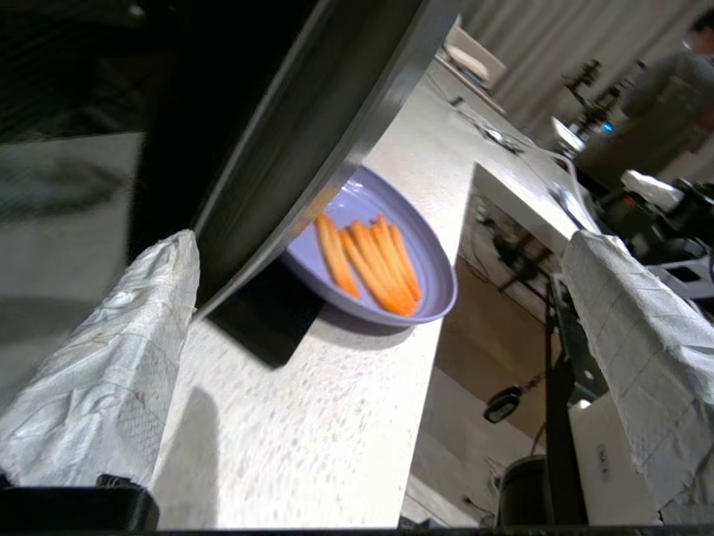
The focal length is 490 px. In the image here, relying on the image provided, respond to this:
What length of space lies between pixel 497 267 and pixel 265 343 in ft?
7.677

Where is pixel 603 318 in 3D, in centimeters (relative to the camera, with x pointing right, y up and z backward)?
(5.3, -1.1, -10.6)

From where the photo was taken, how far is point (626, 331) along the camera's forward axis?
9.7 cm

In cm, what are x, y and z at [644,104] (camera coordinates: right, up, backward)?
(112.3, 63.8, -193.7)

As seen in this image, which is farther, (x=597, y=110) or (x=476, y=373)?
(x=597, y=110)

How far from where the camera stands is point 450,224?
23.47 inches

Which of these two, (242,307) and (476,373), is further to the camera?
(476,373)

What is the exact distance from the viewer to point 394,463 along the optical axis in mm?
288

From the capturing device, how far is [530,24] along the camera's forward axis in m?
2.905

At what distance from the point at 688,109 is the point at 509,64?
1.353 metres

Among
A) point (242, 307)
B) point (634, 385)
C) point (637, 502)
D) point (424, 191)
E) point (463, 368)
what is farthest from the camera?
point (463, 368)

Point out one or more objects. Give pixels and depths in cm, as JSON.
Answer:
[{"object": "plate", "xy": [431, 263], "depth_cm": 44.3}, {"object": "person", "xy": [673, 90], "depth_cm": 187.3}]

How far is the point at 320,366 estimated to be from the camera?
30.7 centimetres

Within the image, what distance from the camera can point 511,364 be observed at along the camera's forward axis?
2.001m

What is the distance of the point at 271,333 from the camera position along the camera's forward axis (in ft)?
0.969

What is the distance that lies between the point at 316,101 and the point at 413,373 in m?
0.280

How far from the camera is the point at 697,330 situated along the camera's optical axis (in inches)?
3.46

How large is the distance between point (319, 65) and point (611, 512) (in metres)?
0.484
